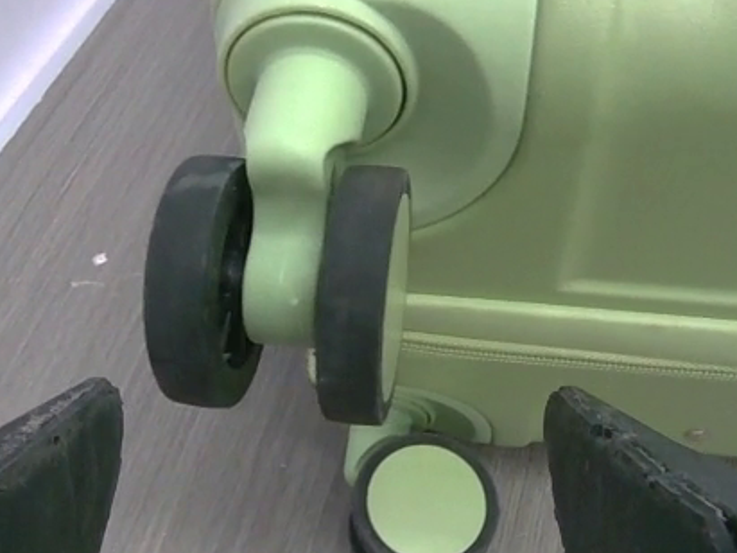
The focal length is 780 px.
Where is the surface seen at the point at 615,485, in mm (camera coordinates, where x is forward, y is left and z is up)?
(110, -35, -30)

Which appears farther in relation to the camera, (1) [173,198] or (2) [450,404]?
(2) [450,404]

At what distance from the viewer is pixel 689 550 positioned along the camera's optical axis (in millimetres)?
87

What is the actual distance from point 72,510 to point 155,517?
0.781ft

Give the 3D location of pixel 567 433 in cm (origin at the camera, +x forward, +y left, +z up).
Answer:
(13.4, -3.4, -2.7)

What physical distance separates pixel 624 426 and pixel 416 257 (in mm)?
103

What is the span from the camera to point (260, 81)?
16.8 cm

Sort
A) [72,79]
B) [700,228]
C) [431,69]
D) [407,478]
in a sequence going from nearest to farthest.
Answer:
[431,69]
[700,228]
[407,478]
[72,79]

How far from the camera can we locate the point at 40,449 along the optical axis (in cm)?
10.7

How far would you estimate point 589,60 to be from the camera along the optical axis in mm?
158

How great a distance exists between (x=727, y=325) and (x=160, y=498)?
0.248 meters

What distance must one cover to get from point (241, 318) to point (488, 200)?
2.70 inches

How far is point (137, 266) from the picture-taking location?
42.1 cm

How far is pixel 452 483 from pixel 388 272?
16.9 cm

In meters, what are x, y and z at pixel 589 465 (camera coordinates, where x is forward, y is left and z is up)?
(0.122, -0.035, -0.030)

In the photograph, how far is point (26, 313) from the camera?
40.8 cm

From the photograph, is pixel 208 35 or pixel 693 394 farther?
pixel 208 35

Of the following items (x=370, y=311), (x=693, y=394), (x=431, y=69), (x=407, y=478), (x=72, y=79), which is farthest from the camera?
(x=72, y=79)

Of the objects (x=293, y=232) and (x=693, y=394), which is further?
(x=693, y=394)

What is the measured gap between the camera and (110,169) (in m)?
0.465

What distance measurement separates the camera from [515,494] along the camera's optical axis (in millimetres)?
336

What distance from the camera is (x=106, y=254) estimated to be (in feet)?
1.402

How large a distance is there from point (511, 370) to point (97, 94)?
14.48 inches
